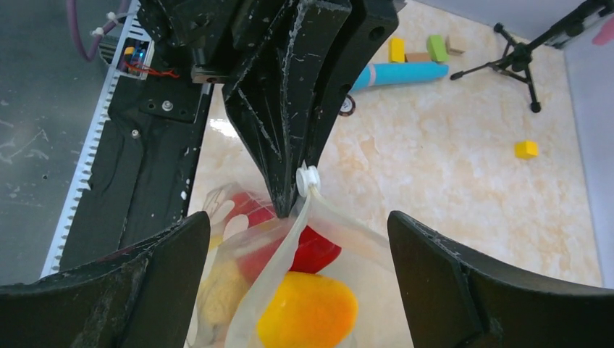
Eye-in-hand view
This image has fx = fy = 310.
the food at pixel [308, 319] separation from fingertips (cm) ... 12.7
